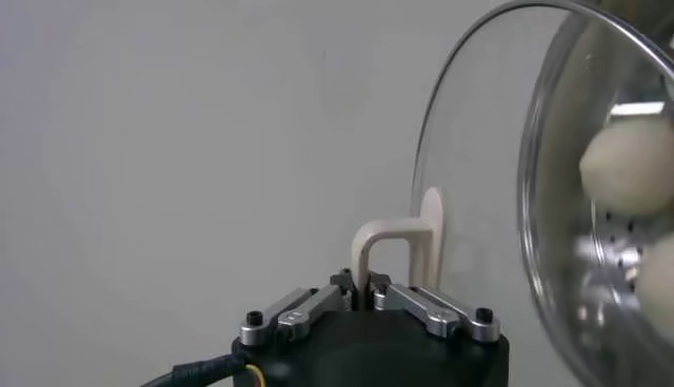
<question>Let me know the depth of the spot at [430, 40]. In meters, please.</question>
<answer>Approximately 0.495 meters.</answer>
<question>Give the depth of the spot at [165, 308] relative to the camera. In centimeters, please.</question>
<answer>I'd say 60.8 centimeters.</answer>
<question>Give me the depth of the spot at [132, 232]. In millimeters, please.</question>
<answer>It's 591 millimeters away.</answer>
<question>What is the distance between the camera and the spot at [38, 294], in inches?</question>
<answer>The spot at [38, 294] sits about 24.6 inches away.</answer>
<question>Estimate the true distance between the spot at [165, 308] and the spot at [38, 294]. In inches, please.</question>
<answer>Around 9.6 inches.</answer>
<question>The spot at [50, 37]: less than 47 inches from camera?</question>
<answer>yes</answer>
